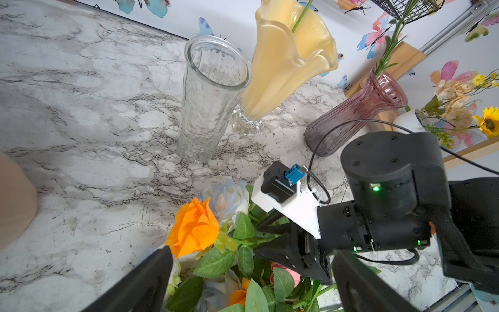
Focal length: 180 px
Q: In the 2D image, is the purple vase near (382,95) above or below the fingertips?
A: The purple vase near (382,95) appears above the fingertips in the 2D image.
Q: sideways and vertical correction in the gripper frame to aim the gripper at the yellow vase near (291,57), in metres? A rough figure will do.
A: You'd move 0.05 metres to the right and 0.10 metres up.
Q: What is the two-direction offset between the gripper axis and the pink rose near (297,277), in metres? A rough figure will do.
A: The alignment correction needed for the pink rose near (297,277) in gripper coordinates is 0.06 metres to the right and 0.14 metres down.
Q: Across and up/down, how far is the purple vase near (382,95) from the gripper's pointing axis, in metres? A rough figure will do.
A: The sideways and vertical offset from the gripper's axis to the purple vase near (382,95) is 0.24 metres to the right and 0.04 metres up.
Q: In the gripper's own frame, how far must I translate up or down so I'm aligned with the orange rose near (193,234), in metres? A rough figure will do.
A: Shift 0.07 metres down.
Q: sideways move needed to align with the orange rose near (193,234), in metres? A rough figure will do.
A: Roughly 0.07 metres to the left.
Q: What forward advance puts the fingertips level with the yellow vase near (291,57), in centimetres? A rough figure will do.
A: Roughly 20 centimetres ahead of the tips.
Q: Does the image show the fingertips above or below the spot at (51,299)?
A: The fingertips appear above the spot at (51,299) in the image.
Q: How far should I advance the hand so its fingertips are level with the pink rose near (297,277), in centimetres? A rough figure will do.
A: Roughly 7 centimetres.
